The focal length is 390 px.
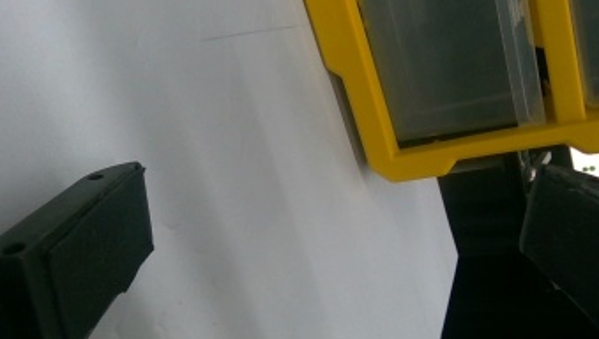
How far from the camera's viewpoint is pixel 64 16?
0.099 m

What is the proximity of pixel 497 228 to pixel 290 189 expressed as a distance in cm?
126.5

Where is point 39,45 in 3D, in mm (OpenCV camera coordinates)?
(-63, -30, 93)

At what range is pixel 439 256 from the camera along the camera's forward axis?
0.376m

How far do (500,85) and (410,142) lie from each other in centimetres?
5.8

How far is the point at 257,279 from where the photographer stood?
14.6cm

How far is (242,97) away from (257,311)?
0.083 m

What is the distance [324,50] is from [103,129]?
14.7 cm

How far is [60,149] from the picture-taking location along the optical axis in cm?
9.3

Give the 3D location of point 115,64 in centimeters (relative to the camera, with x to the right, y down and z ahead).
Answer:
(-5.2, -3.0, 10.9)

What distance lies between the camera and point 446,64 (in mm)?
206

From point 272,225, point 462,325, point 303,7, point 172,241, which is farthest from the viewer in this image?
point 462,325

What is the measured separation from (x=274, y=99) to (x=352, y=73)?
6.4 cm

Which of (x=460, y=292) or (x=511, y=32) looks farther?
(x=460, y=292)

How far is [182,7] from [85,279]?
0.103 m

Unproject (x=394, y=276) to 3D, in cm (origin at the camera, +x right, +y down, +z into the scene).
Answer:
(6.7, 7.5, 26.9)

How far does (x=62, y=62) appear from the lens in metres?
0.097

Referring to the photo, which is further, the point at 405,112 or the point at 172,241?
the point at 405,112

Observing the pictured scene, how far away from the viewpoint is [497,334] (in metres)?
1.057

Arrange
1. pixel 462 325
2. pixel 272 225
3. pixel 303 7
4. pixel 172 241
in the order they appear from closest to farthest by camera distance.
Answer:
pixel 172 241, pixel 272 225, pixel 303 7, pixel 462 325

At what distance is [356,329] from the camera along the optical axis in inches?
8.18

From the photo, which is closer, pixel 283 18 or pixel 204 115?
pixel 204 115

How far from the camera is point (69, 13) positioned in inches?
3.94
